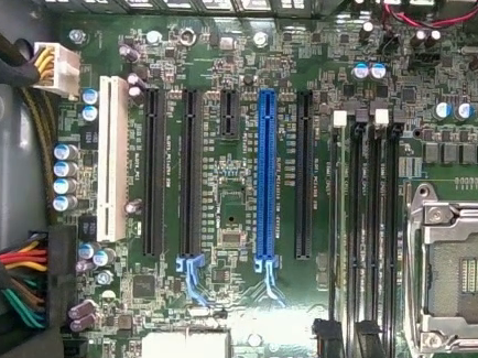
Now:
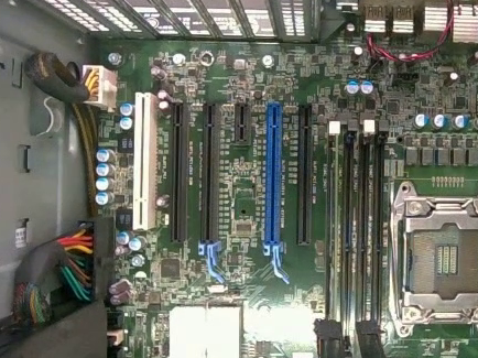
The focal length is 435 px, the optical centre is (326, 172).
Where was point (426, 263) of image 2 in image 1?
[449, 281]
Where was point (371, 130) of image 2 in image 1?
[384, 121]
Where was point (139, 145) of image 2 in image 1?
[104, 140]
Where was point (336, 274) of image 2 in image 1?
[342, 294]
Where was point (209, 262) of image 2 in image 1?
[189, 280]
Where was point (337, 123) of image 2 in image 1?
[343, 114]
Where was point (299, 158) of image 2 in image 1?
[297, 155]
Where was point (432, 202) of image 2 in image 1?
[456, 207]
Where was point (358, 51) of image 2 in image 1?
[368, 27]
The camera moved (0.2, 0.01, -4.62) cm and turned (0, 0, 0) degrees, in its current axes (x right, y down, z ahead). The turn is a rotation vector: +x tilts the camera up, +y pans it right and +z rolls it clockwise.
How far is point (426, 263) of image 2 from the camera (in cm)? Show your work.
In image 1: (449, 281)
Lens distortion: small
Without the rotation = (449, 281) rotated by (0, 0, 0) degrees = (449, 281)
Disparity in x = 449 - 426 = 23 px
Pixels from centre = 449 - 326 = 123 px
Depth = (focal length · move right - pixels from centre · move ahead) / disparity = (435 · 0.2 - 123 · (-4.62)) / 23 = (87 - (-568.26)) / 23 = 655.26 / 23 = 28.5 cm
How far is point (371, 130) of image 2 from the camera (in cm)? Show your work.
In image 1: (384, 121)
Lens distortion: small
Without the rotation = (384, 121) rotated by (0, 0, 0) degrees = (384, 121)
Disparity in x = 384 - 371 = 13 px
Pixels from centre = 384 - 326 = 58 px
Depth = (focal length · move right - pixels from centre · move ahead) / disparity = (435 · 0.2 - 58 · (-4.62)) / 13 = (87 - (-267.96)) / 13 = 354.96 / 13 = 27.3 cm
